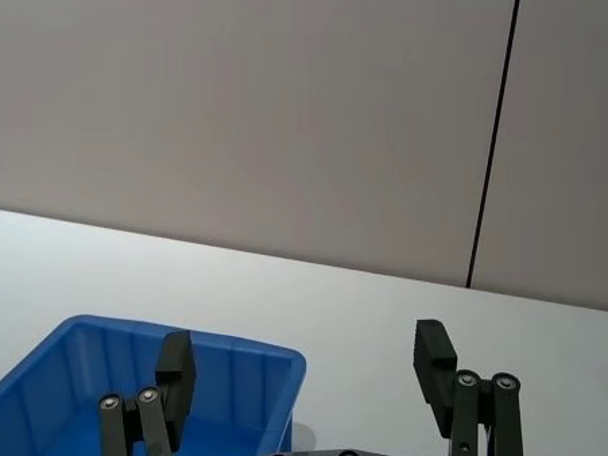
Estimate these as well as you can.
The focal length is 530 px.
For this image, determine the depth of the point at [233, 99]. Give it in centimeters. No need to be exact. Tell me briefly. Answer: I'd estimate 56 centimetres.
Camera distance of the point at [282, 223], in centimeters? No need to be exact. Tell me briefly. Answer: Around 60 centimetres.
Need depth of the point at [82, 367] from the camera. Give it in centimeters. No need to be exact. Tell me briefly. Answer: 39 centimetres.
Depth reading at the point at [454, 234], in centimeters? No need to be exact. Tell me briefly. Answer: I'd say 55 centimetres.
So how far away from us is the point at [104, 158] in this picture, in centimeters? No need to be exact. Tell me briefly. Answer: 62 centimetres, roughly.
